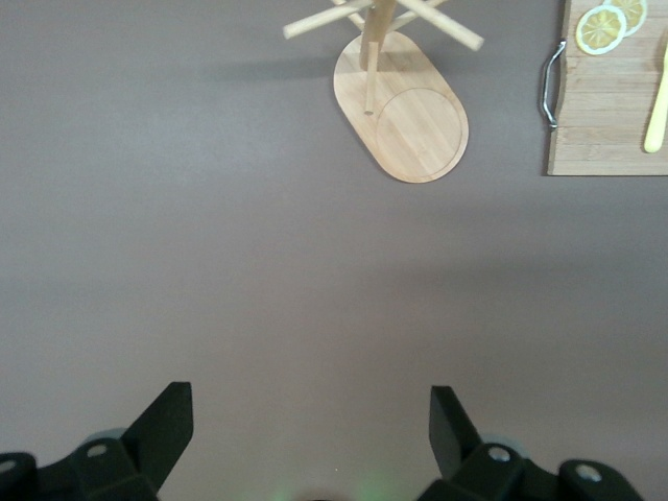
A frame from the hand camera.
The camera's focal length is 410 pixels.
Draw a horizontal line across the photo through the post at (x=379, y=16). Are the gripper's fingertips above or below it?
below
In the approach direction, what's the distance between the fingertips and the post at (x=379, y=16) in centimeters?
20.4
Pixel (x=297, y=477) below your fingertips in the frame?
yes
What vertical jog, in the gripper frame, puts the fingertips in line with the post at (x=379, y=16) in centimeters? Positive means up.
25.1
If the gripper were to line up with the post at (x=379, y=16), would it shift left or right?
right
